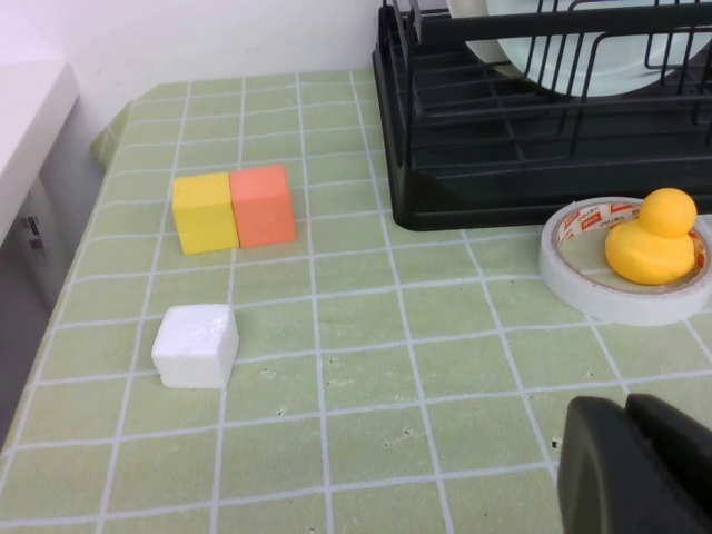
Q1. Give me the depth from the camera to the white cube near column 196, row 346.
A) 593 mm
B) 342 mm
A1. B)

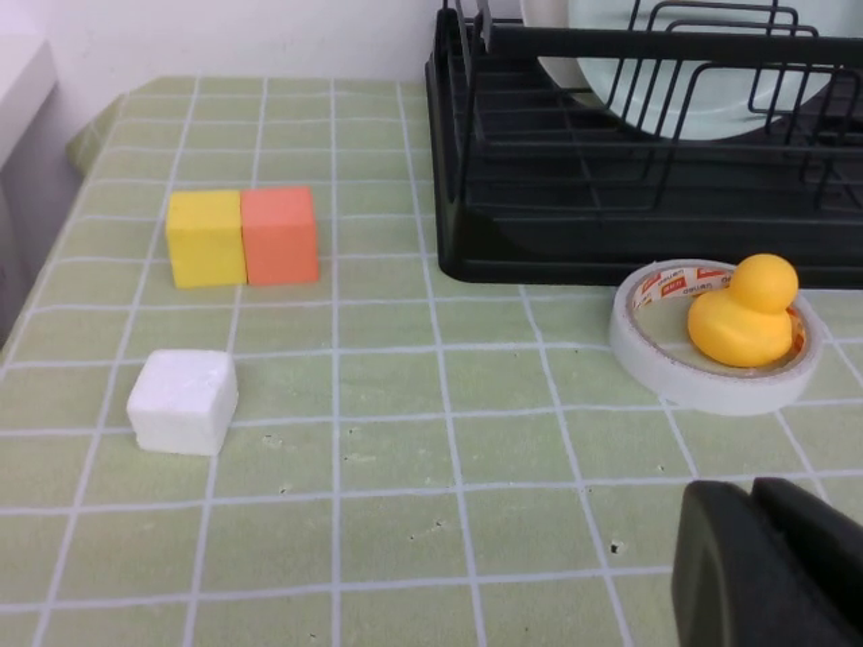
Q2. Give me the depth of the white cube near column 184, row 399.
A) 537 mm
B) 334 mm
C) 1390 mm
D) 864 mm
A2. B)

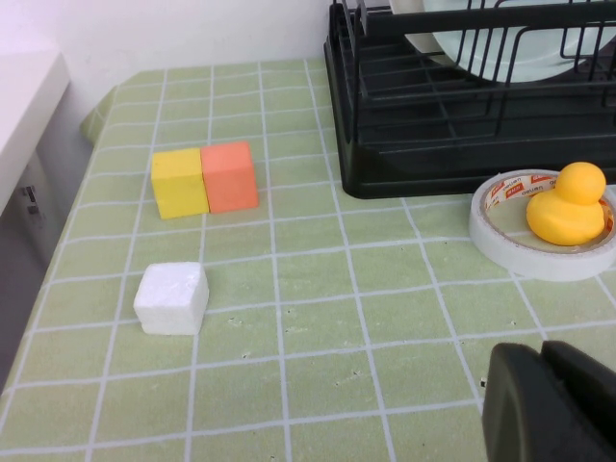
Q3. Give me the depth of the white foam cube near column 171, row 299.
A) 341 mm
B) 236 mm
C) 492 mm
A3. A)

